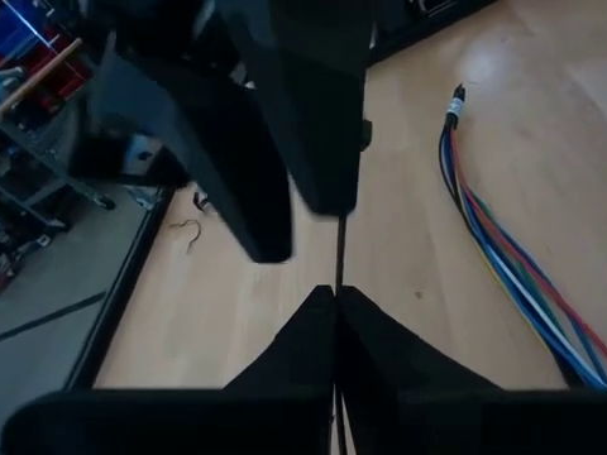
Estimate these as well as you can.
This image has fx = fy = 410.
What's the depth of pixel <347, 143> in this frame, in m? Looks like 0.091m.
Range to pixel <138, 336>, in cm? It's 41.2cm away.
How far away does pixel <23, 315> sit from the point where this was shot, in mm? I'd say 2848mm.
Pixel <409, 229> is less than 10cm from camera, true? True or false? false
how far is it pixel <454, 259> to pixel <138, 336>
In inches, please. It comes to 12.4in.
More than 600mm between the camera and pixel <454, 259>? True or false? false
